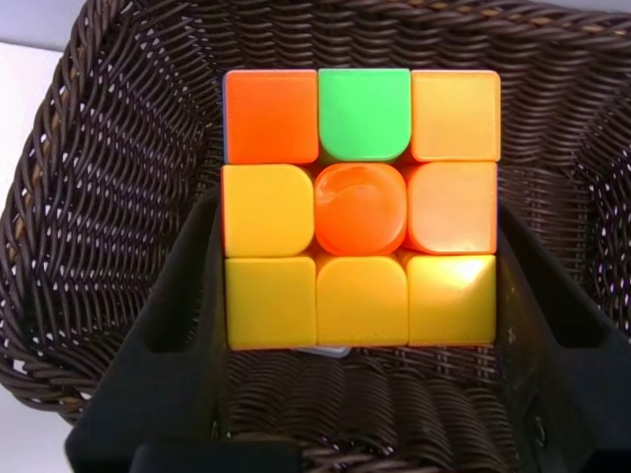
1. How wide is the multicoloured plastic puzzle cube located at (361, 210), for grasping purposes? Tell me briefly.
Roughly 61 millimetres.
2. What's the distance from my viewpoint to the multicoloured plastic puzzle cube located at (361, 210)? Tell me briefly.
It's roughly 110 millimetres from the lens.
